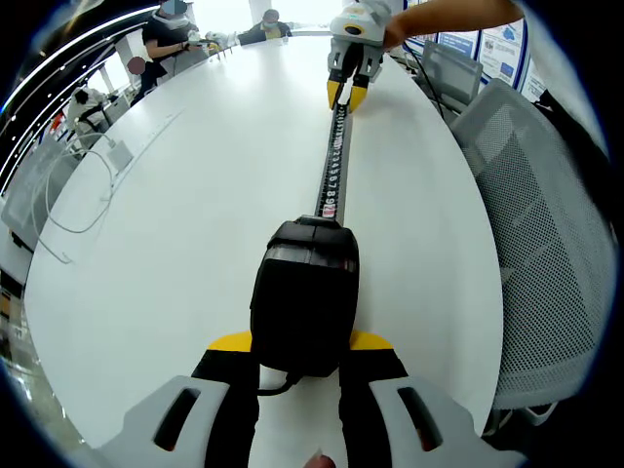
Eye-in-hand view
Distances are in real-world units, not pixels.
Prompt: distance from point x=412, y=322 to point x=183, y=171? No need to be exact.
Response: Best guess: 32 cm.

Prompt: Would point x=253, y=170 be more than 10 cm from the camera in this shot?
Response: Yes

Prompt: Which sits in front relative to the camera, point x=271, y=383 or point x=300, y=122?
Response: The closer one is point x=271, y=383.

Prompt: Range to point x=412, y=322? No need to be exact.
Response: About 14 cm from the camera.

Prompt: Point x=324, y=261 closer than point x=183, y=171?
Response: Yes

